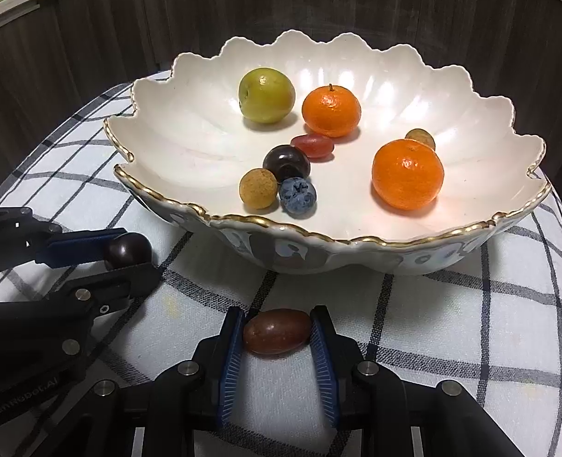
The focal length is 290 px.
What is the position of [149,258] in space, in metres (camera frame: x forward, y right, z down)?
(0.144, -0.072, 0.016)

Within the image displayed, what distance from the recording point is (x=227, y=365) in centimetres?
8.1

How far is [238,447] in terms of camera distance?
0.089 meters

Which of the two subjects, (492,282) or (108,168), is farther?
(108,168)

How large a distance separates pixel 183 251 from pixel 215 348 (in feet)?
0.266

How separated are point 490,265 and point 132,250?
0.208 metres

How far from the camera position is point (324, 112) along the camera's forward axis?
199mm

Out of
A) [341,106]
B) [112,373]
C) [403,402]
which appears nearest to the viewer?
[403,402]

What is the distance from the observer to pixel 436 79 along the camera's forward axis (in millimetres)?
213

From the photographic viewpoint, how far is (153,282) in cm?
13.9

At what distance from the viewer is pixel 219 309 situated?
134mm

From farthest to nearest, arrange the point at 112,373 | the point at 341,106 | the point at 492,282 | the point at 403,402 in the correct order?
1. the point at 341,106
2. the point at 492,282
3. the point at 112,373
4. the point at 403,402

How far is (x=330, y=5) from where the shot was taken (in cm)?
40.3

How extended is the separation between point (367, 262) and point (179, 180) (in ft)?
0.406

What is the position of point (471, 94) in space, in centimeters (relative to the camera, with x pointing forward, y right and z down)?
(18.5, 16.4, -11.7)

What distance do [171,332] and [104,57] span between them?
84.0 centimetres

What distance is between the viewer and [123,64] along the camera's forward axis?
1.971 ft

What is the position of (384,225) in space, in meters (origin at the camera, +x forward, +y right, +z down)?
(0.157, 0.059, -0.002)

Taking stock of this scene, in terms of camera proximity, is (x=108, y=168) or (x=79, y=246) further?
(x=108, y=168)

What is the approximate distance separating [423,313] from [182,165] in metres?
0.171

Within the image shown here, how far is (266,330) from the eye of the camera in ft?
0.362

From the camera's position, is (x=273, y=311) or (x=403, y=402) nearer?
(x=403, y=402)

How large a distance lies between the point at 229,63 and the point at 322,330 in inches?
9.96
